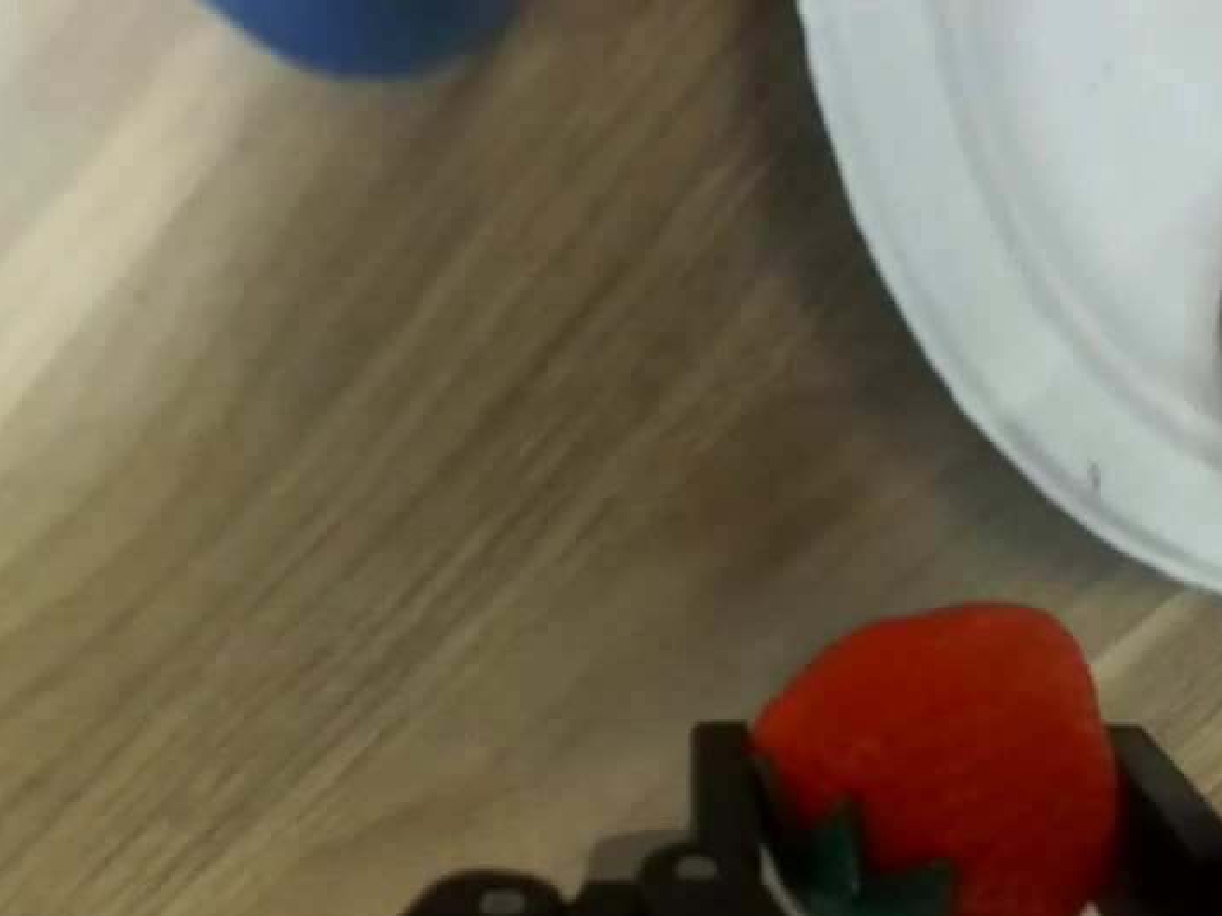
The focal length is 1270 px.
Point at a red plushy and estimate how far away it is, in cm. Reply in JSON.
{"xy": [935, 719], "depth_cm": 14.0}
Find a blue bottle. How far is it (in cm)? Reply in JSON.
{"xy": [344, 49], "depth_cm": 9.6}
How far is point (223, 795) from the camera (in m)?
0.204
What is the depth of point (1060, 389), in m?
0.171
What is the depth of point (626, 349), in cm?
18.1
